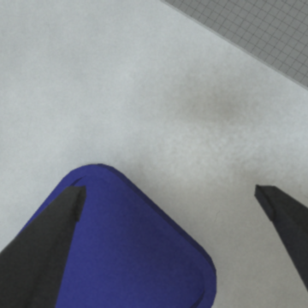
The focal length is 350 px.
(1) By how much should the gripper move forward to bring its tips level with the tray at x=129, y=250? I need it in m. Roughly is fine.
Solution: Estimated 0.07 meters.
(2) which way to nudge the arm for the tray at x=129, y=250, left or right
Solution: From what I can see, left.
